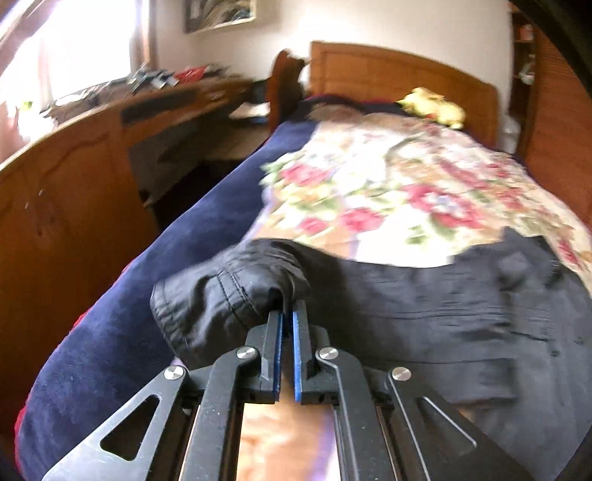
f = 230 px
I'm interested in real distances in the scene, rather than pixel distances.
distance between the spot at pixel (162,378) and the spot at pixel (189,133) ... 47.9 inches.
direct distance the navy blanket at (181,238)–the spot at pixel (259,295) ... 9.5 inches.
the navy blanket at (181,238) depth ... 12.0 inches.
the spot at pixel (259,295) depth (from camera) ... 4.5 inches.
